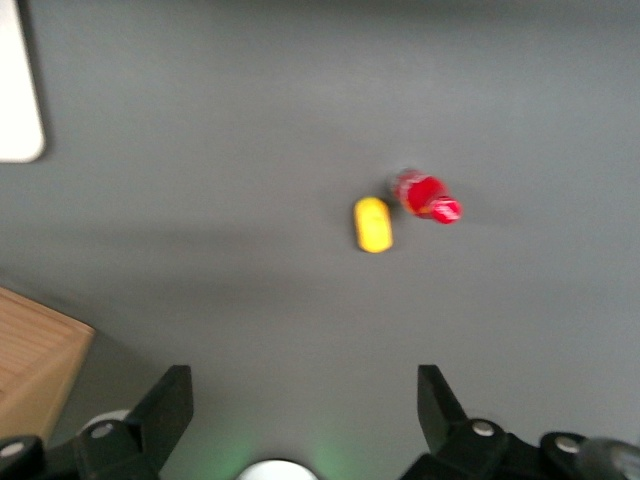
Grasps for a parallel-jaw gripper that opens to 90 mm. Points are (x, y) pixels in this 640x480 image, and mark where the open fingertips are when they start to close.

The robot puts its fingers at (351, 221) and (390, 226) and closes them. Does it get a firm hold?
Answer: Yes

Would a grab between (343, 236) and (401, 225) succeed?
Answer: Yes

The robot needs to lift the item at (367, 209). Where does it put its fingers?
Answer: [[342, 222], [399, 224]]

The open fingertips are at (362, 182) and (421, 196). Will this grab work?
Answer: No

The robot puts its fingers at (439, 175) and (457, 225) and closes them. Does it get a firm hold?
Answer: Yes

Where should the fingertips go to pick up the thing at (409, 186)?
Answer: [[419, 224], [446, 183]]

